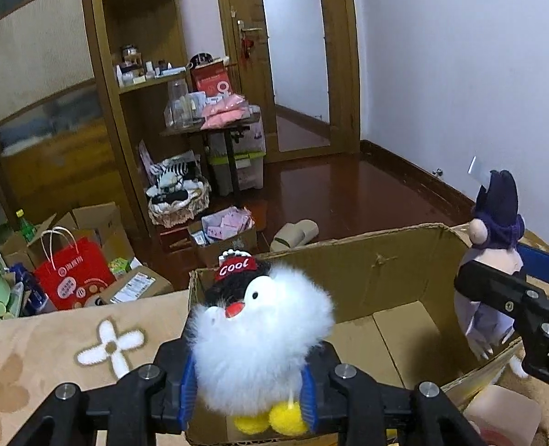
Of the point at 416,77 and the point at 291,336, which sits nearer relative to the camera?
the point at 291,336

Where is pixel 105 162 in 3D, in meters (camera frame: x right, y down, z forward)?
(-0.732, -0.281, 1.066)

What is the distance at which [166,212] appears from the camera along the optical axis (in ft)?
3.526

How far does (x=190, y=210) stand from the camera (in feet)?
3.664

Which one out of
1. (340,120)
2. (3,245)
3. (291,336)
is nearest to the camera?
(291,336)

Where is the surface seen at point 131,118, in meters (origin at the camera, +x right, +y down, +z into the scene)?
(-0.593, -0.459, 1.040)

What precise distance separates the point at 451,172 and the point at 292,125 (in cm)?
109.6

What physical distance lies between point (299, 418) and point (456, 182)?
1609 mm

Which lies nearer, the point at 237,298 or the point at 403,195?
the point at 237,298

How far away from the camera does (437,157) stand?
141.2 centimetres

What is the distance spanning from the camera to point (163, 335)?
28.4 cm

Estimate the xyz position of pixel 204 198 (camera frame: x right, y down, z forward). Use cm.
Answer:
(-29.7, -10.5, 118.5)

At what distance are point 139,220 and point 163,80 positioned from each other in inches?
24.89

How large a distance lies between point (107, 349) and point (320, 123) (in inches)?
77.37

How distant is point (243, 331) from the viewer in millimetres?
86

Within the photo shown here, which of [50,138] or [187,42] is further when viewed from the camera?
[187,42]

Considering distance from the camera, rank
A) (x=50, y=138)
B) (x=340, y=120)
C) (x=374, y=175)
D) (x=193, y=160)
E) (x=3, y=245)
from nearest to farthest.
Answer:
1. (x=3, y=245)
2. (x=50, y=138)
3. (x=193, y=160)
4. (x=374, y=175)
5. (x=340, y=120)

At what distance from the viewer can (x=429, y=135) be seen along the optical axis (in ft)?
4.661

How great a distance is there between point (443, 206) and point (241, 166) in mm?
1136

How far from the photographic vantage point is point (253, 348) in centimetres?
8.2

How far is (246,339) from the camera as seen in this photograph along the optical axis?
8.4 cm

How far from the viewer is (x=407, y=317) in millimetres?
283

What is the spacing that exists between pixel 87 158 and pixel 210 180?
65.3 cm
